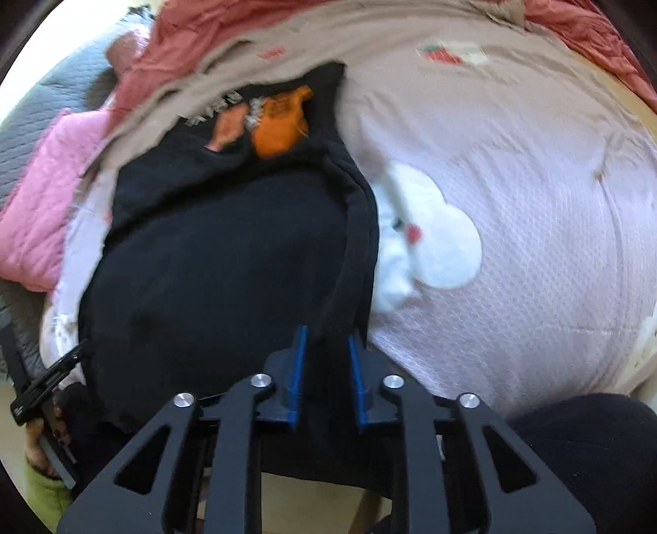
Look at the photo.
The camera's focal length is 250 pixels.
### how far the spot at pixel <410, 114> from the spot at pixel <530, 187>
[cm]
11.8

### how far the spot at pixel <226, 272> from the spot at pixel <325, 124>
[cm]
15.0

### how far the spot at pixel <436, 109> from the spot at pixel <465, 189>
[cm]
9.6

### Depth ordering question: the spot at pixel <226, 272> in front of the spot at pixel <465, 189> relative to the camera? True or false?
false

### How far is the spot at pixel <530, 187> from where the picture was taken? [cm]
12.7

